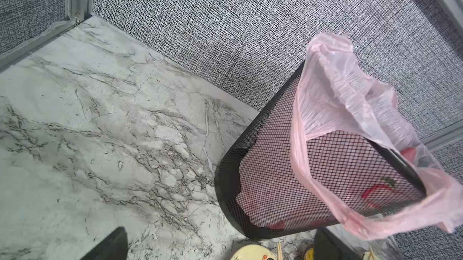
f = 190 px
Query: Check: the pink bag at pixel (341, 100) lies to the left of the end effector? (Y/N)
Result: N.
Query: For the pink bag at pixel (341, 100), give the up-or-down offset from the gripper's boresight in the wrist image. I need it in m. Roughly is fine. Number only. Use signs: + is up.
Result: 0.04
Query: How far is the pink bag at pixel (341, 100) in front of your fingers, counting only the direction they point in m? Roughly is fine. Number only.
Result: 0.09
